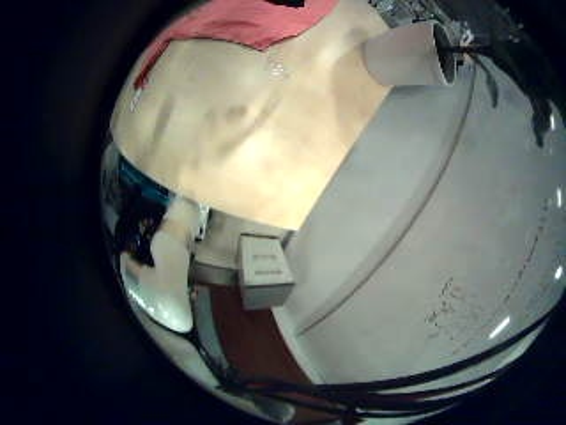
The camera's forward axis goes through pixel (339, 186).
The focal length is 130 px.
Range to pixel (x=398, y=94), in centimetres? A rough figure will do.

Around 90cm.

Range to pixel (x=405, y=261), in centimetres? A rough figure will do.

Around 56cm.

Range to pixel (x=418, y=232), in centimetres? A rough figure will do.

Around 57cm.

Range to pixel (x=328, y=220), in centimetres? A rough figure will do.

Around 100cm.

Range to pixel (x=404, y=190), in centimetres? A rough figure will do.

Around 69cm.

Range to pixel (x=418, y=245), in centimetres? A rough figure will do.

Around 55cm.

